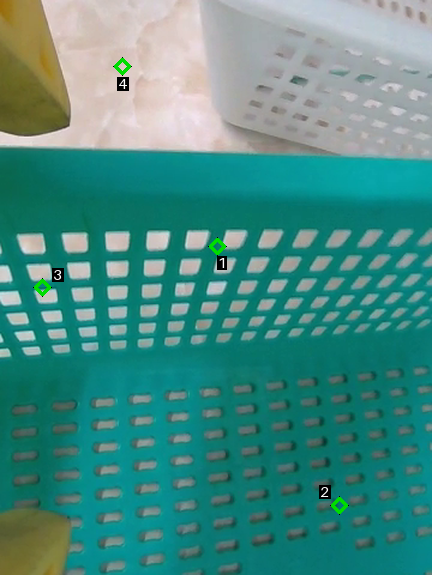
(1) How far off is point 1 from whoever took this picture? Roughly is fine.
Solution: 132mm
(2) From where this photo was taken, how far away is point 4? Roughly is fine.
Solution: 245mm
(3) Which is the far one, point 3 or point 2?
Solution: Point 2
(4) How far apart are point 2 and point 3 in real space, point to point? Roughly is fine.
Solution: 153mm
